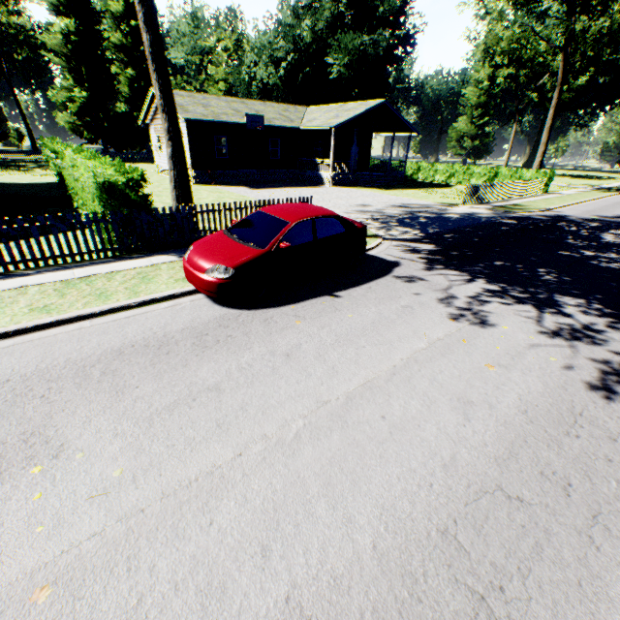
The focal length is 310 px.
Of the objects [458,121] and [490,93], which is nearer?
[490,93]

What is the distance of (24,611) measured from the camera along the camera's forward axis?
223 centimetres

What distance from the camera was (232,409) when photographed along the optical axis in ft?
13.1

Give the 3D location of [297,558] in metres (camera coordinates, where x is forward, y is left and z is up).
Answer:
(2.58, 0.10, -2.07)

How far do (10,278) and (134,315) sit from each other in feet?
12.3

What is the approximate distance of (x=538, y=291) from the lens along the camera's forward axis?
7.82m

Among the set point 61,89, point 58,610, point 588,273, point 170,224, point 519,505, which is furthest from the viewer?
point 61,89

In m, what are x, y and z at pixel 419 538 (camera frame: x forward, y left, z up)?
(2.75, -0.97, -2.02)

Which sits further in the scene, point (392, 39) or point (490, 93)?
point (490, 93)

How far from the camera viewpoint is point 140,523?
2.77 metres

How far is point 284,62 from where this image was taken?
38.1m

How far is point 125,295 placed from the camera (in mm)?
6570

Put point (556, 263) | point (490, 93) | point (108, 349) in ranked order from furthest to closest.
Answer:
point (490, 93) → point (556, 263) → point (108, 349)

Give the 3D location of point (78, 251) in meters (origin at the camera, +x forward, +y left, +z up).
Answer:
(8.35, 6.22, 1.58)

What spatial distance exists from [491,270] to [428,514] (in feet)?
26.2

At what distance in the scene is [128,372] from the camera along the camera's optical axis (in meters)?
4.57

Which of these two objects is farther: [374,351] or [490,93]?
[490,93]

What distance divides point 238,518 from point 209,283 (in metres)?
4.39

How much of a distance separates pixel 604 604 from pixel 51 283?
9.75m

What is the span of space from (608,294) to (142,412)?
10561 mm

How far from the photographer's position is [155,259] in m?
8.70

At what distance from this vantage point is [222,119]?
23.1m

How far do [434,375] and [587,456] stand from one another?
1877 mm
